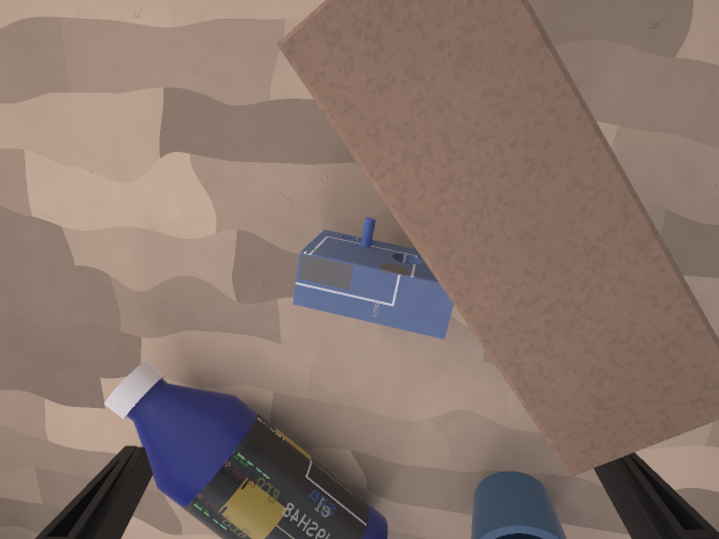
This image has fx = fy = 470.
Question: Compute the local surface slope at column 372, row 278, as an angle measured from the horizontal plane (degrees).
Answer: About 0 deg

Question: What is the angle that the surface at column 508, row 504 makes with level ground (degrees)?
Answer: About 85 deg

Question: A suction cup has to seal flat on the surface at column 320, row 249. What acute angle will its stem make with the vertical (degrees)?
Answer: About 89 deg

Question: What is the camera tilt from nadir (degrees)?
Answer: About 21 deg

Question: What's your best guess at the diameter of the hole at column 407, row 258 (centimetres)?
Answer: About 1.4 centimetres

